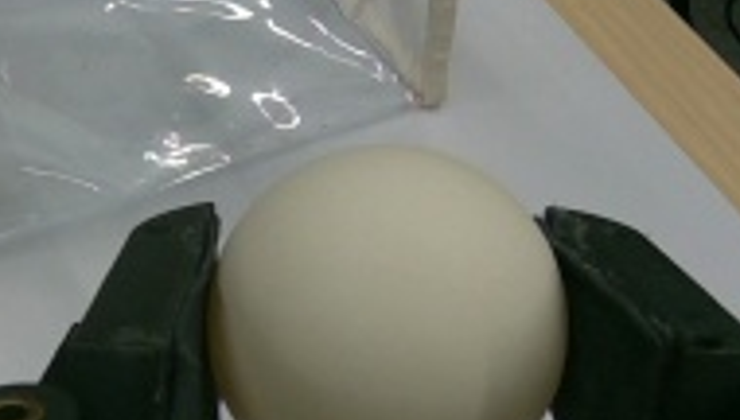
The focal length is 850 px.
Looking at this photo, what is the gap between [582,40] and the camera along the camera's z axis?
0.412 meters

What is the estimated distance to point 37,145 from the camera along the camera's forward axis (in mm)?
300

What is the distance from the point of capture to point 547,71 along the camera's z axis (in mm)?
392

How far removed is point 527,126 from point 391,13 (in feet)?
0.266

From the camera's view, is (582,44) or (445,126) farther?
(582,44)

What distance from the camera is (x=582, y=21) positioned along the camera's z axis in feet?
1.479

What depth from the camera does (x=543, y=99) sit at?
382mm

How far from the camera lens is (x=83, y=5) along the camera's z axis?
34.5 cm

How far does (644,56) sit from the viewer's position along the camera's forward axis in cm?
44.7

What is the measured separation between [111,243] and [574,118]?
208 millimetres

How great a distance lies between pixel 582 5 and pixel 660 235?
15.9 cm

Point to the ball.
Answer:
(383, 324)

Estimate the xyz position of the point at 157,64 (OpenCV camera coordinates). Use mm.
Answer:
(-86, -59, 338)

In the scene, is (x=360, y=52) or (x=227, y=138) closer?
(x=227, y=138)

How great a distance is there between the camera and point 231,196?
31.1cm

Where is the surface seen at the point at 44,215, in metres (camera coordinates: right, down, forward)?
(-0.112, 0.002, 0.285)

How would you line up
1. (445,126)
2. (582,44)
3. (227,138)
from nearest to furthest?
(227,138), (445,126), (582,44)

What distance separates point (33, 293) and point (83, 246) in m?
0.024
